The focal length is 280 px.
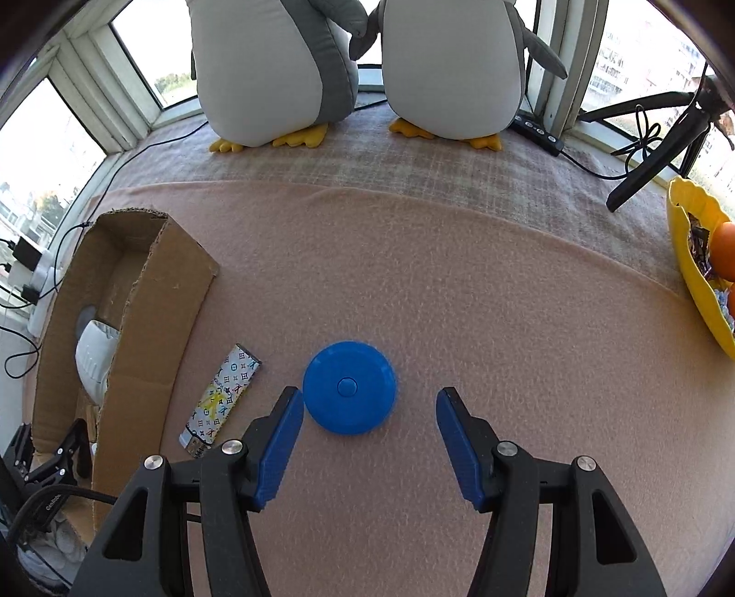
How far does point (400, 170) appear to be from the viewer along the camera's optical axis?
0.206 m

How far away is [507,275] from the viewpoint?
165 mm

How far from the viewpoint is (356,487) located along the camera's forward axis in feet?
0.443

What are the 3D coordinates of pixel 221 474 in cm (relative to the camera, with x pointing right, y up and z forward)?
(-4.1, -4.3, 6.2)

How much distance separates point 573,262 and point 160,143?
58.7 cm

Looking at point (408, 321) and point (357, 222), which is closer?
point (408, 321)

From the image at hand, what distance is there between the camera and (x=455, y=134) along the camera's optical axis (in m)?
0.200

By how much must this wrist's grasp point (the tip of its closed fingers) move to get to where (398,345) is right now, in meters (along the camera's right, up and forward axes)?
(0.015, 0.022, 0.030)

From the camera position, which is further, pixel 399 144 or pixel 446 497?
pixel 399 144

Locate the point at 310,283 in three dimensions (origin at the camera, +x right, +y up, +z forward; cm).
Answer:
(-3.8, 2.3, 17.9)

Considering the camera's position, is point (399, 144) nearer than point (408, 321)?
No

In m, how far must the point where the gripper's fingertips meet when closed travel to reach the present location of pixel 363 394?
0.011

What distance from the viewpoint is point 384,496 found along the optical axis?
132 millimetres

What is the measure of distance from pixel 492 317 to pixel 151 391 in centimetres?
22.1

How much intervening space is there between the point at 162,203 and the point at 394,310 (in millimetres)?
290

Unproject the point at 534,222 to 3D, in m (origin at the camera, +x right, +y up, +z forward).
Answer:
(0.124, 0.073, 0.178)

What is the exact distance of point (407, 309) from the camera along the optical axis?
0.542 ft

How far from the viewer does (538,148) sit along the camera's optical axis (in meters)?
0.205

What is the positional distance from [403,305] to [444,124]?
166 mm

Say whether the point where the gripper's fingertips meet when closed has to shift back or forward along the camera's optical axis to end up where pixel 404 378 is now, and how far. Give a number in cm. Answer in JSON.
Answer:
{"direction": "forward", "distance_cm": 2.3}

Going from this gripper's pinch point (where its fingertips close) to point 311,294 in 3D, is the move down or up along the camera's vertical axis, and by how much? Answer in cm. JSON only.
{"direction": "up", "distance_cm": 5.2}

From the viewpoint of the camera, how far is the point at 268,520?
13.1cm

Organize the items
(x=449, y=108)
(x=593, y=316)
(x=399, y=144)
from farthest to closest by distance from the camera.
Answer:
1. (x=399, y=144)
2. (x=449, y=108)
3. (x=593, y=316)

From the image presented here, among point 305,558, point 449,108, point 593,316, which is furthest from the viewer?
point 449,108

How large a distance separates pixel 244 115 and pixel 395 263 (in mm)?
213

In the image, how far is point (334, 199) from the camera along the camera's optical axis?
0.200m

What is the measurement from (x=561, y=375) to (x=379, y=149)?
0.227 meters
